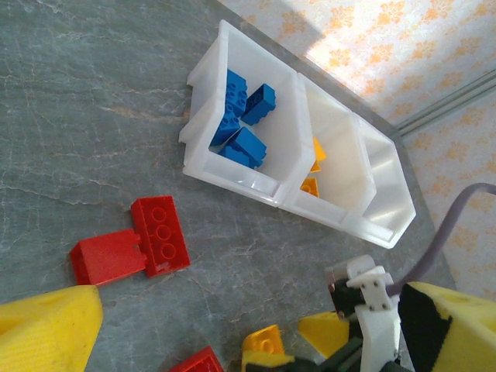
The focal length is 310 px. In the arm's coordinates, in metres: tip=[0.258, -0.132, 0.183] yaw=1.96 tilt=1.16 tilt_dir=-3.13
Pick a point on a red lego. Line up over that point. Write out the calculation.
Red lego: at (156, 220)
Going straight down, the gripper lands at: (88, 342)
Error right in the image ≈ 0.025 m
Error up in the image ≈ 0.092 m
Image right, in the arm's axes = (cos(yaw), sin(yaw)) = (cos(1.96), sin(1.96)) = (-0.379, 0.925)
Image up, in the arm's axes = (-sin(yaw), cos(yaw)) = (-0.925, -0.379)
Move = error right × image right + error up × image up = 0.025 × (-0.379, 0.925) + 0.092 × (-0.925, -0.379) = (-0.095, -0.012) m
Goal = tip + move = (0.258, -0.132) + (-0.095, -0.012) = (0.163, -0.144) m
Distance to move = √((-0.095)² + (-0.012)²) = 0.096 m
Already lined up (within 0.02 m)? 0.096 ≥ 0.02, so no
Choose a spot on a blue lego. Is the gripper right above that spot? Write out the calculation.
Blue lego: at (260, 102)
Going straight down, the gripper lands at: (88, 342)
Error right in the image ≈ 0.122 m
Error up in the image ≈ 0.274 m
Image right, in the arm's axes = (cos(yaw), sin(yaw)) = (cos(1.96), sin(1.96)) = (-0.379, 0.925)
Image up, in the arm's axes = (-sin(yaw), cos(yaw)) = (-0.925, -0.379)
Move = error right × image right + error up × image up = 0.122 × (-0.379, 0.925) + 0.274 × (-0.925, -0.379) = (-0.300, 0.009) m
Goal = tip + move = (0.258, -0.132) + (-0.300, 0.009) = (-0.042, -0.123) m
Distance to move = √((-0.300)² + 0.009²) = 0.300 m
Lined up (within 0.02 m)? 0.300 ≥ 0.02, so no
